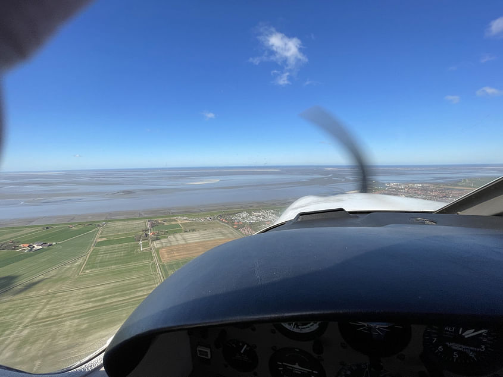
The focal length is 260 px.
At full length, the round gauge dial located at (375, 337) measures close to 3 inches.
